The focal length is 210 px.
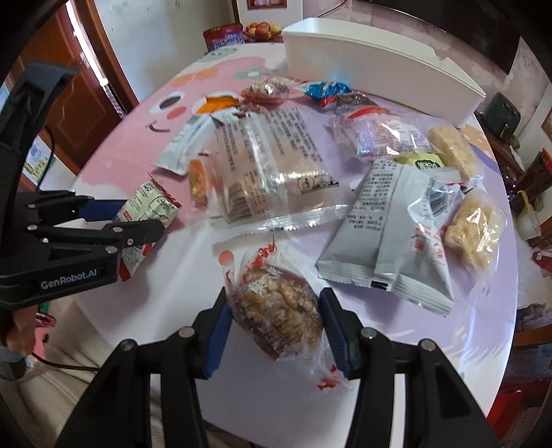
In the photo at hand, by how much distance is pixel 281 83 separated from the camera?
213 millimetres

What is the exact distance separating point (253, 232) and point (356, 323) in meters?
0.09

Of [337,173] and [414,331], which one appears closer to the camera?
[414,331]

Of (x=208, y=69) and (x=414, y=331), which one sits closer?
(x=414, y=331)

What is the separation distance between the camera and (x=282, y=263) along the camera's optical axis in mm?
114

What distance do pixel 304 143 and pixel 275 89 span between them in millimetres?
131

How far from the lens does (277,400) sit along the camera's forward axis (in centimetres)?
11.2

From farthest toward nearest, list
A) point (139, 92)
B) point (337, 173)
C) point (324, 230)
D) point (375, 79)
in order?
point (139, 92) → point (375, 79) → point (337, 173) → point (324, 230)

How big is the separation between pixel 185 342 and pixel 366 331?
7.2 centimetres

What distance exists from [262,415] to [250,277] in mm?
105

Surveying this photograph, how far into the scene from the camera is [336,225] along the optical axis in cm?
15.9

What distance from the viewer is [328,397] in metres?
0.11

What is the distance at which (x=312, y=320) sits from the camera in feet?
0.32

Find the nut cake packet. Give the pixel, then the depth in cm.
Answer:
[279, 310], 9.4 cm

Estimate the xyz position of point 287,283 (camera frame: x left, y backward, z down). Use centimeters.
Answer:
(-0.5, -10.3, 2.3)

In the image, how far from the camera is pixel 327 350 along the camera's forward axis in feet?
0.40

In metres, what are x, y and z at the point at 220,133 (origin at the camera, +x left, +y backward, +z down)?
(0.046, -0.151, -0.083)

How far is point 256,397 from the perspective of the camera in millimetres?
114
